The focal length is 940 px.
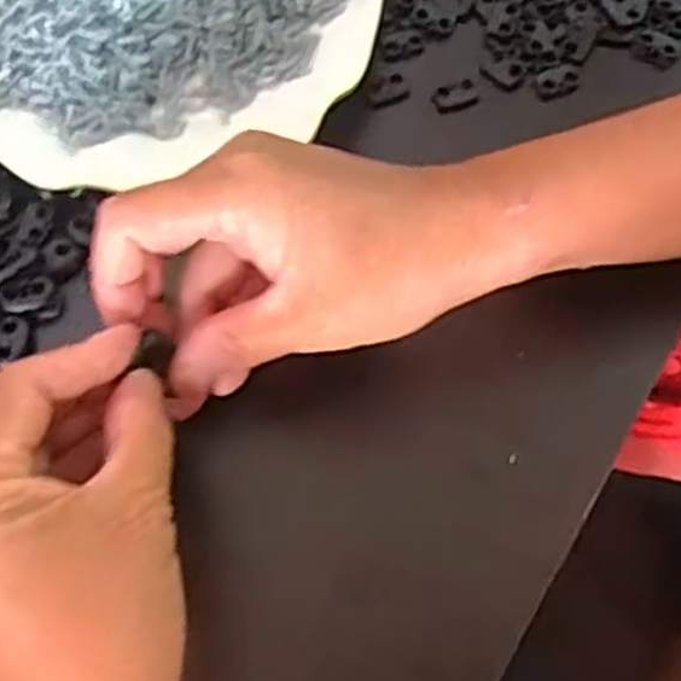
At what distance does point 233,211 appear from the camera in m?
0.283

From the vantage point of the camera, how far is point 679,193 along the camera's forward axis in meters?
0.307

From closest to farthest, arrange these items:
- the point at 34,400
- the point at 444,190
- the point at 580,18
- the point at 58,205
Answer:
the point at 34,400 < the point at 444,190 < the point at 58,205 < the point at 580,18

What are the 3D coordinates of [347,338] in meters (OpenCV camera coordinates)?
(0.002, -0.001, 0.303)

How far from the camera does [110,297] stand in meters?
0.293

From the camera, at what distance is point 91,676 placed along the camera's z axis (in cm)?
23.7

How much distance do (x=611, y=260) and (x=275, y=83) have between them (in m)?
0.153

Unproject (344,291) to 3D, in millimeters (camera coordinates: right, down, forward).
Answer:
(1, -15, 297)

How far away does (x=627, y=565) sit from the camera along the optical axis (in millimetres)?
484

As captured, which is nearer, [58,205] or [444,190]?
[444,190]

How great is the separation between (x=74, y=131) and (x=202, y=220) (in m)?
0.123

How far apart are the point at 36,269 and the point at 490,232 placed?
6.86 inches

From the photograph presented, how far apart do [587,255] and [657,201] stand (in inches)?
1.07

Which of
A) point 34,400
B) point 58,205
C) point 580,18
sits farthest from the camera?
point 580,18

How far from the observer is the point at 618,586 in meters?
0.473

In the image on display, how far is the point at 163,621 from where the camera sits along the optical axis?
25.7 cm

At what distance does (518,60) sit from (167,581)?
0.261 m

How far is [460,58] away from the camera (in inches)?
15.88

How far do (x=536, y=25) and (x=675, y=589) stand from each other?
27.5 cm

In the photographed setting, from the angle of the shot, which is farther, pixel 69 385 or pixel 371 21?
pixel 371 21

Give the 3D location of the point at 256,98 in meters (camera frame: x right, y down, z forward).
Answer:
(-0.034, -0.098, 0.382)

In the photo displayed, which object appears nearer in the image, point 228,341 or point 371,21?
point 228,341

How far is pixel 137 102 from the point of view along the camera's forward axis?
0.386 metres
